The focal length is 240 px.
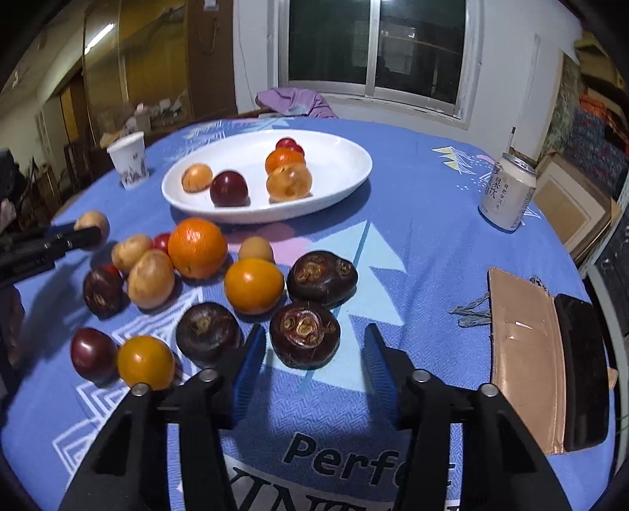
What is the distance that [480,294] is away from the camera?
172 mm

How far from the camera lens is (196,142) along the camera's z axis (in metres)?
0.45

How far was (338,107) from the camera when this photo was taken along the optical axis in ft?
3.79

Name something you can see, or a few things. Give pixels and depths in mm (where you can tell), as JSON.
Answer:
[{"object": "drink can", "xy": [507, 193], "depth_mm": 210}, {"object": "black phone", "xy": [582, 374]}, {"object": "tan wallet", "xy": [527, 354]}, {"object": "dark brown water chestnut", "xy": [305, 334]}]

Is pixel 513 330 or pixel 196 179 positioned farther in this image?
pixel 196 179

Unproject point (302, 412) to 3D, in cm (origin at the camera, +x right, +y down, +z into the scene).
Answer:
(-0.7, 7.9, 11.6)

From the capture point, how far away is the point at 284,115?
1.00 m

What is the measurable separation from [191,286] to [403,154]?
1.285 ft

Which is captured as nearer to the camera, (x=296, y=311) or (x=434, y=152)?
(x=296, y=311)

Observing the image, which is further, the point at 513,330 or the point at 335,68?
the point at 335,68

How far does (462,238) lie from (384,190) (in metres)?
0.11

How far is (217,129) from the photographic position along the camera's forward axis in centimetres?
50.0

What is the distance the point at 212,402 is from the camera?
2.59 inches

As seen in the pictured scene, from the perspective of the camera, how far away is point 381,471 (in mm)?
85

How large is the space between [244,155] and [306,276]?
27.1cm

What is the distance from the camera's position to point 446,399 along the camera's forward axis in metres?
0.06

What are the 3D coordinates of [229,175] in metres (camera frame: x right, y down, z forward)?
(-0.082, -0.088, 0.209)

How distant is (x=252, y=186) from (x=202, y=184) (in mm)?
62
